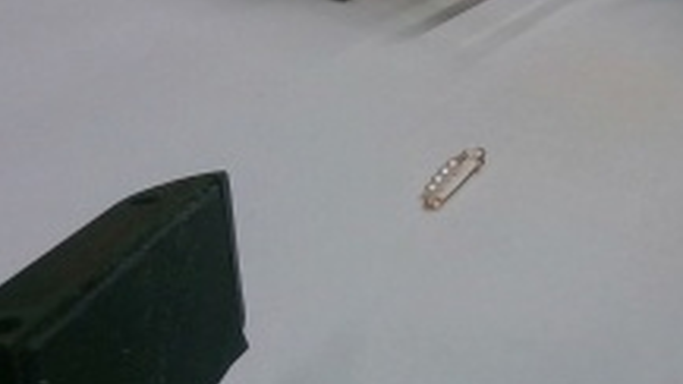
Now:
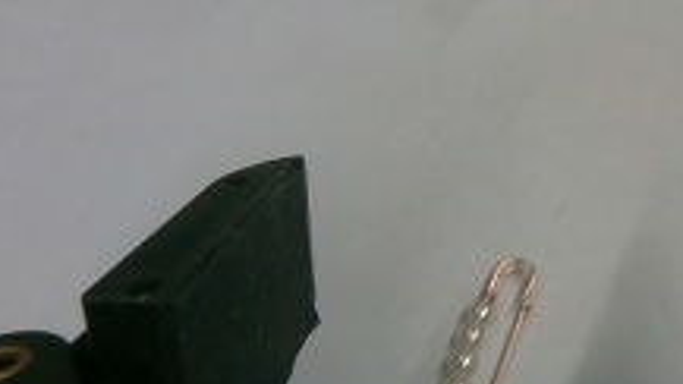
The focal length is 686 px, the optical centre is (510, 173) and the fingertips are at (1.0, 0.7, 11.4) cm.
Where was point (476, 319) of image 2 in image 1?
[448, 166]
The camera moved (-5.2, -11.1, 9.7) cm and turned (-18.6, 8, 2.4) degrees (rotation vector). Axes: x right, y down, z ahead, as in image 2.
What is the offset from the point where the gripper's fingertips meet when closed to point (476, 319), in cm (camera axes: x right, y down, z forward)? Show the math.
In image 1: (448, 166)
Lens distortion: small
With the camera's turn undone = (448, 166) rotated by (18.6, -8, -2.4) degrees = (337, -64)
Disparity in y = -64 - 319 = -383 px
Pixels from centre = -64 - 173 = -237 px
Depth = (focal length * move down - pixels from centre * move ahead) / disparity = (686 * (-11.1) - (-237) * 9.7) / (-383) = (-7614.6 - (-2298.9)) / (-383) = -5315.7 / (-383) = 13.9 cm
Right of the camera = (x - centre x) * depth / focal length = (476 - 510) * 13.9 / 686 = -0.7 cm
Down from the camera = (y - centre y) * depth / focal length = (319 - 173) * 13.9 / 686 = 3.0 cm
From the fingertips = (right, down, depth) - fingertips = (-0.7, 3.0, 13.9) - (1.0, 0.7, 11.4) = (-1.7, 2.3, 2.5) cm
Between the fingers? no
